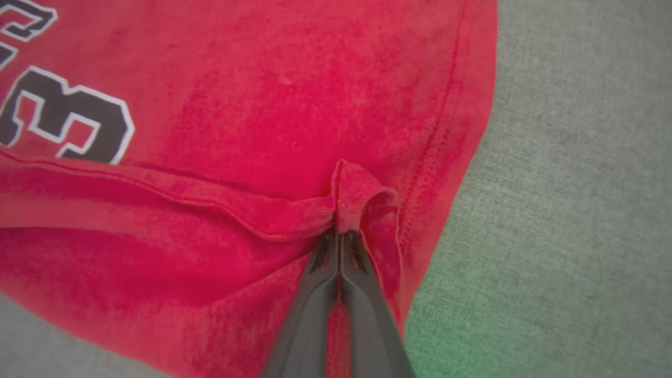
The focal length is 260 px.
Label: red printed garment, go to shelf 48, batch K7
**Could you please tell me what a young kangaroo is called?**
A joey

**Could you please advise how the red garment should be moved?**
Lift it slowly and avoid pulling hard, so that the cloth and its seams don't stretch.

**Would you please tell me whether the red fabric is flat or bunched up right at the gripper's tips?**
It is bunched up into a small fold at the tips.

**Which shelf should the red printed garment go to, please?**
Shelf 48

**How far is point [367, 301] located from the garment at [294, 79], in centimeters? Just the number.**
9.0

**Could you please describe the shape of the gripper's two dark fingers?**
They are long and taper to narrow tips.

